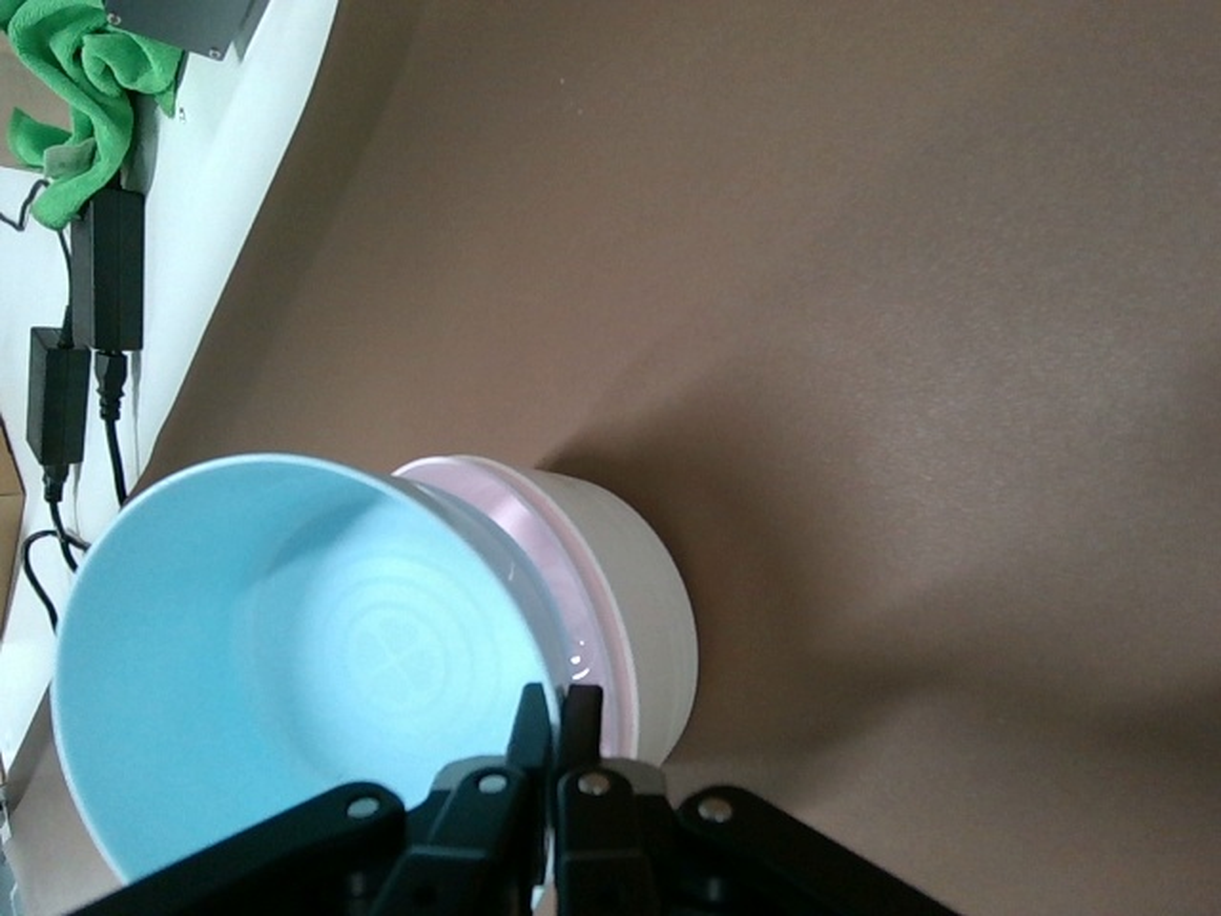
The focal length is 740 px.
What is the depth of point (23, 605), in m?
0.853
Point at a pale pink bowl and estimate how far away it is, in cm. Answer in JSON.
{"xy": [550, 546], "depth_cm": 17.6}
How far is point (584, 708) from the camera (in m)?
0.145
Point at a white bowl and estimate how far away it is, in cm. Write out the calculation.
Position in the image: (647, 573)
Opposite edges: (492, 459), (688, 718)
Apparent span = sqrt((688 - 492)^2 + (718 - 459)^2) = 325 px
True span: about 9.3 cm
Distance from the camera = focal length * true span / apparent span = 740 * 9.3 / 325 = 21.2 cm
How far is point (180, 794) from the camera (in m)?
0.181
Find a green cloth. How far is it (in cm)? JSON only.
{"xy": [77, 67], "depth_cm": 46.2}
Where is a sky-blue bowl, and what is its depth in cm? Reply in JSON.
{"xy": [287, 647], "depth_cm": 20.4}
